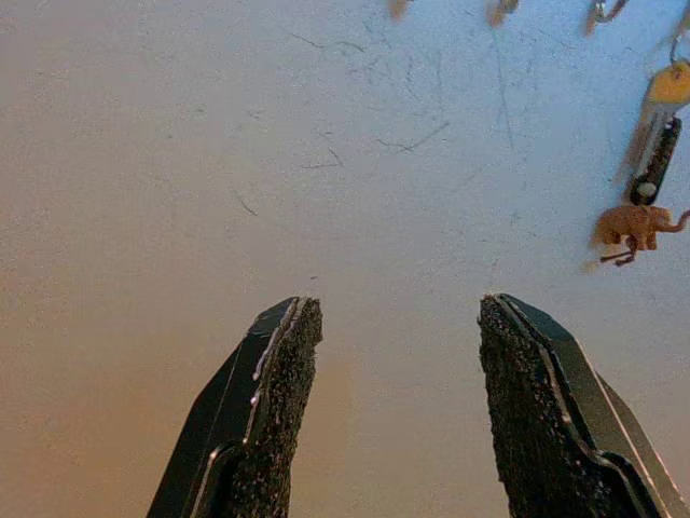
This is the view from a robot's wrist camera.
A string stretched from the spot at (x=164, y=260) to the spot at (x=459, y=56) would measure 15.7 centimeters.
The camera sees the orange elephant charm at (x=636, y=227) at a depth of 20.5 centimeters.
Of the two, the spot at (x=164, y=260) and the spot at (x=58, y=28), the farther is the spot at (x=164, y=260).
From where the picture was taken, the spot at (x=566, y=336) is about 8.6 centimeters away.
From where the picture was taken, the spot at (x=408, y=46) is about 17.7 centimeters away.
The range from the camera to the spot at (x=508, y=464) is 8.9 centimeters.
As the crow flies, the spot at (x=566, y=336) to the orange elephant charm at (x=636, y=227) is 15.2 centimeters.
